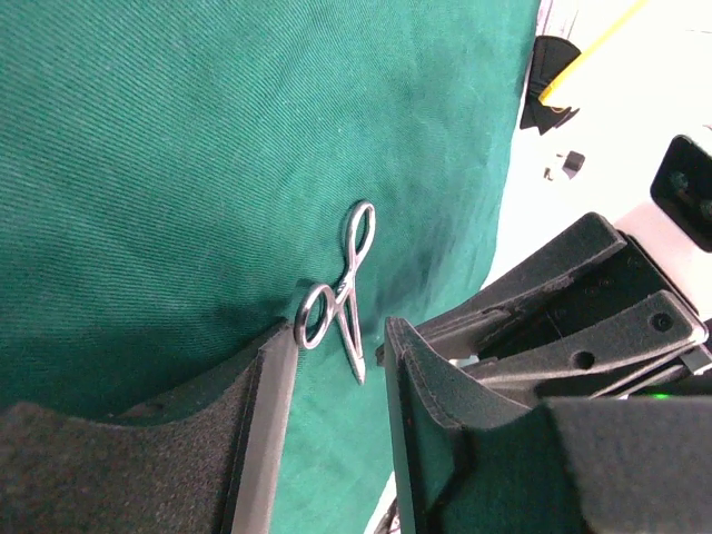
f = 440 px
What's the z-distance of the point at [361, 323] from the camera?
20.9 cm.

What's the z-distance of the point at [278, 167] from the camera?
11.3 cm.

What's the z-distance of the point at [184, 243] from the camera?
9.4 cm.

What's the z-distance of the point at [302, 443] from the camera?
19.8 cm.

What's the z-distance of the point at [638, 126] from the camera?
73.8 cm.

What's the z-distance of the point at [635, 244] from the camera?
19.8 cm.

